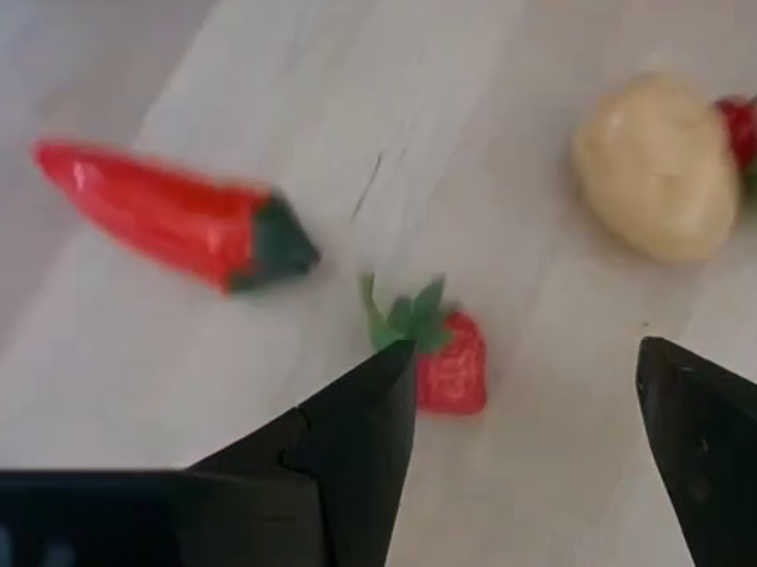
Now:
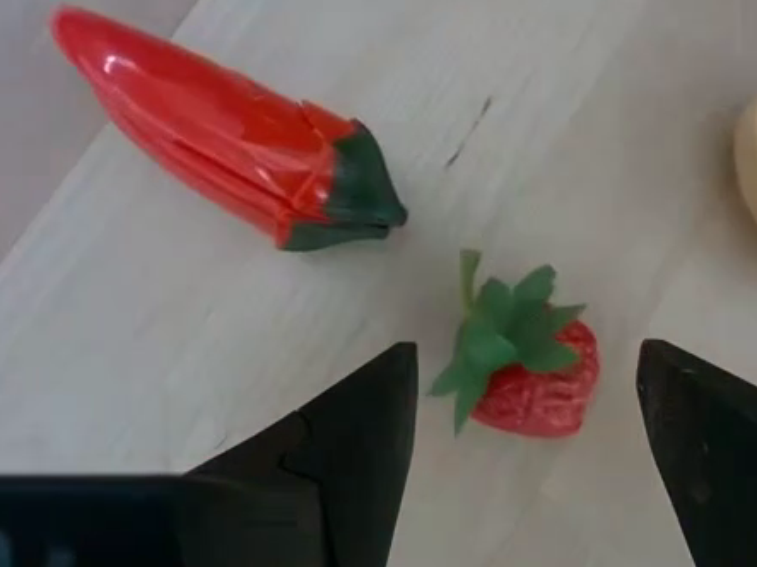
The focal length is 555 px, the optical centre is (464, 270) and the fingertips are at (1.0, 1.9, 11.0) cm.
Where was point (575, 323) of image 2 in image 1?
[456, 313]
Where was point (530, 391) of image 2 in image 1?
[425, 370]
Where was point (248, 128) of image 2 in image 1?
[186, 210]
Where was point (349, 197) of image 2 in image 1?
[268, 248]
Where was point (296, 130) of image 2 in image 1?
[223, 205]
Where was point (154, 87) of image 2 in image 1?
[114, 189]
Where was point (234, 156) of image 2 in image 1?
[179, 230]
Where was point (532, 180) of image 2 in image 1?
[422, 213]
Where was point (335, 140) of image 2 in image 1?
[254, 208]
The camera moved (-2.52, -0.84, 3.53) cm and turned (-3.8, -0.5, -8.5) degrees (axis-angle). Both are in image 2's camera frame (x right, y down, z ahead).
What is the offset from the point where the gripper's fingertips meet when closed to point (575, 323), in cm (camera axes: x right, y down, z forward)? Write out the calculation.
Match in image 1: (456, 313)
Lens distortion: small
Corrected for the turn = (456, 313) rotated by (3.8, 0.5, 8.5) degrees = (457, 275)
Disparity in x = 457 − 575 = -118 px
Pixels from centre = 457 − 464 = -7 px
Depth = (focal length × move right − pixels from centre × move ahead) / disparity = (555 × (-2.52) − (-7) × 3.53) / (-118) = (-1398.6 − (-24.71)) / (-118) = -1373.89 / (-118) = 11.6 cm
Right of the camera = (x − centre x) × depth / focal length = (575 − 464) × 11.6 / 555 = 2.3 cm
Down from the camera = (y − centre y) × depth / focal length = (323 − 270) × 11.6 / 555 = 1.1 cm
From the fingertips = (right, down, depth) − fingertips = (2.3, 1.1, 11.6) − (1.0, 1.9, 11.0) = (1.3, -0.8, 0.6) cm
Between the fingers? maybe
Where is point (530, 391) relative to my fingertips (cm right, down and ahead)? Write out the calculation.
Match in image 1: (425, 370)
Lens distortion: small
Corrected for the turn = (425, 370) rotated by (3.8, 0.5, 8.5) degrees = (419, 326)
Disparity in x = 419 − 530 = -111 px
Pixels from centre = 419 − 464 = -45 px
Depth = (focal length × move right − pixels from centre × move ahead) / disparity = (555 × (-2.52) − (-45) × 3.53) / (-111) = (-1398.6 − (-158.85)) / (-111) = -1239.75 / (-111) = 11.2 cm
Right of the camera = (x − centre x) × depth / focal length = (530 − 464) × 11.2 / 555 = 1.3 cm
Down from the camera = (y − centre y) × depth / focal length = (391 − 270) × 11.2 / 555 = 2.4 cm
From the fingertips = (right, down, depth) − fingertips = (1.3, 2.4, 11.2) − (1.0, 1.9, 11.0) = (0.3, 0.5, 0.2) cm
Between the fingers? yes
